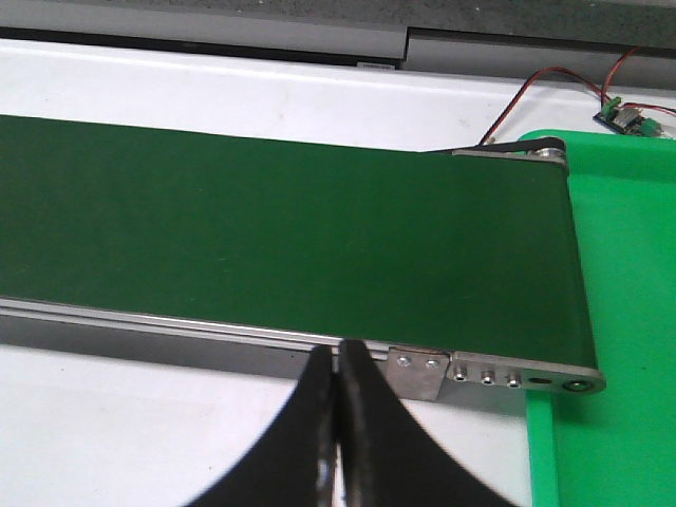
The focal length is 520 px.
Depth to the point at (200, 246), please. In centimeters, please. 32.4 cm
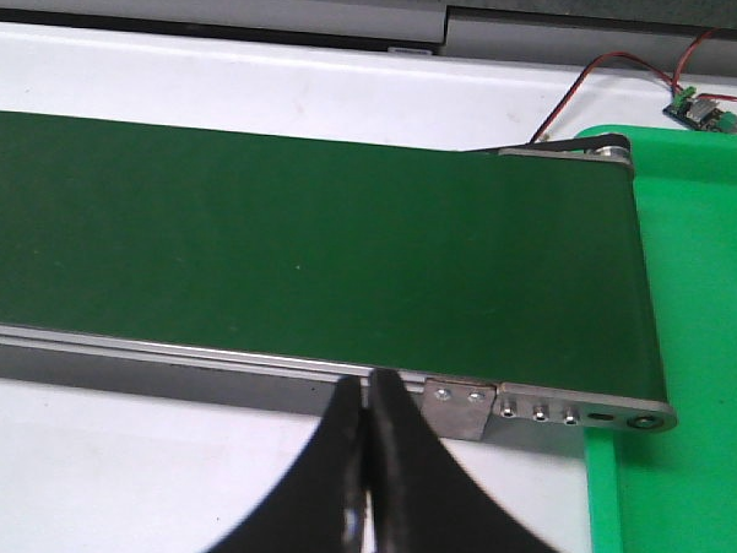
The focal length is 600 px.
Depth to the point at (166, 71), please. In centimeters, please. 51.7 cm
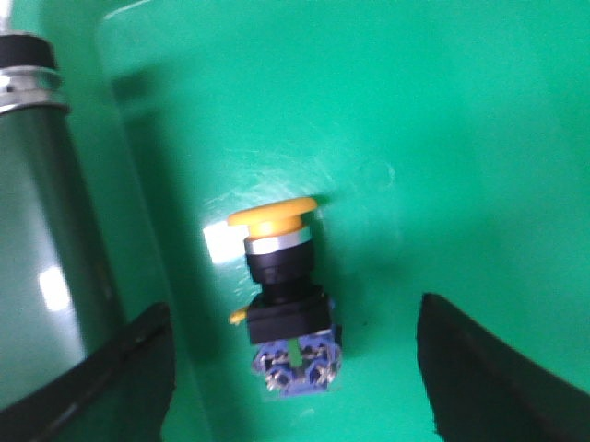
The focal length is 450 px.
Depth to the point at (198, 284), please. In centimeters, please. 22.2 cm
